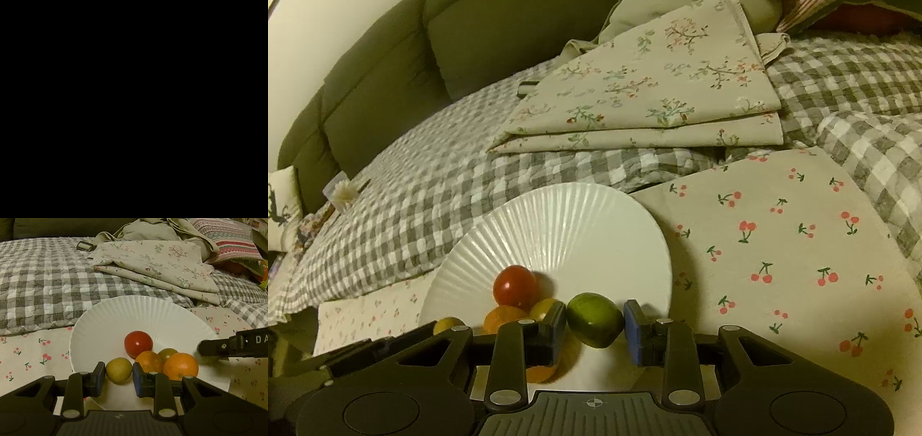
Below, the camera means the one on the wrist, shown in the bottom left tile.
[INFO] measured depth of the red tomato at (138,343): 20.3 cm
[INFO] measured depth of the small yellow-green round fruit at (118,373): 14.7 cm
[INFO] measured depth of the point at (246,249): 43.9 cm
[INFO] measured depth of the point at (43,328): 21.4 cm
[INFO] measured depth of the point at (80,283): 25.5 cm
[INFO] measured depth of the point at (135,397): 15.8 cm
